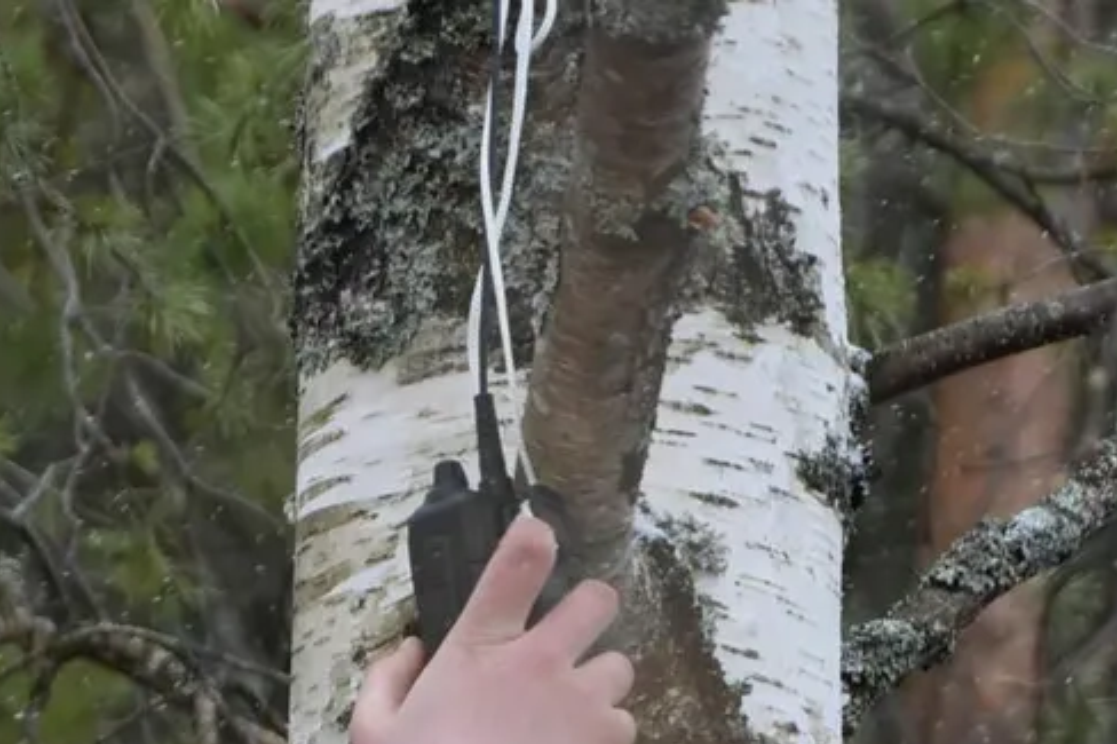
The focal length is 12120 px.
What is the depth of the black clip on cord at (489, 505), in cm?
463.1
